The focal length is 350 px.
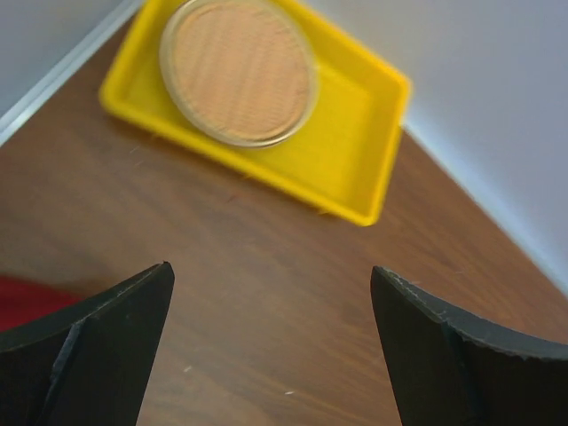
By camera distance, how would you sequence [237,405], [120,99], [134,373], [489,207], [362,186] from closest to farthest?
[134,373] < [120,99] < [237,405] < [362,186] < [489,207]

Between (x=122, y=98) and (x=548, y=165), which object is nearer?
(x=122, y=98)

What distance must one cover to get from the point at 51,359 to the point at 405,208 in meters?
0.574

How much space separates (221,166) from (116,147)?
126mm

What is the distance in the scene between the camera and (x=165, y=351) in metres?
0.417

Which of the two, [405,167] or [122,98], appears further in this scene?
[405,167]

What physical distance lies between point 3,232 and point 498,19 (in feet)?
2.046

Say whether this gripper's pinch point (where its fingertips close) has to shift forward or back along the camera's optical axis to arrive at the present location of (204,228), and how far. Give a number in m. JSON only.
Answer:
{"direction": "forward", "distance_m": 0.295}

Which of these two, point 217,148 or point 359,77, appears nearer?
point 217,148

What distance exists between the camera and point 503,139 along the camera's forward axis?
0.575 meters

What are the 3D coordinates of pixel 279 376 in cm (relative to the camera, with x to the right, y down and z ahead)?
(-1.5, 22.3, 47.7)

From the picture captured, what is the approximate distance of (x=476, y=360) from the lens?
0.223 ft

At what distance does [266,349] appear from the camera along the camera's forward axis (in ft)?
1.546

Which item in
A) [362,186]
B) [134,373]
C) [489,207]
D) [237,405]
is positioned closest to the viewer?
[134,373]

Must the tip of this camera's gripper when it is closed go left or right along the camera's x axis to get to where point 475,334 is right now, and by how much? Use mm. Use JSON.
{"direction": "right", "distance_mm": 51}

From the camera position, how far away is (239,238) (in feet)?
1.517

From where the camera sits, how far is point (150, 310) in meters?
0.124

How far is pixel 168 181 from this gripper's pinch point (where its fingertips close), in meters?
0.320

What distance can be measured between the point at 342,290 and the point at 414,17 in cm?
40.9

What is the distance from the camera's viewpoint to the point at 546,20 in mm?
405

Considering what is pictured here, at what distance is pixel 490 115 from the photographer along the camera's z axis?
1.806ft

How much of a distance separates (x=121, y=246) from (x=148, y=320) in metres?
0.315

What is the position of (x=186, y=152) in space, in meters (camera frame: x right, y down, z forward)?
(-0.131, -0.081, 0.439)

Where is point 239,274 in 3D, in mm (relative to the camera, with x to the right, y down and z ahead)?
(-67, 78, 460)

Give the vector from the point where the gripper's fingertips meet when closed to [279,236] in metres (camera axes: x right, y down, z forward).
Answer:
(-0.007, 0.005, 0.339)

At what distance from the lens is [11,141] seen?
1.187 feet

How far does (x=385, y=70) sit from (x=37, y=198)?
0.495 meters
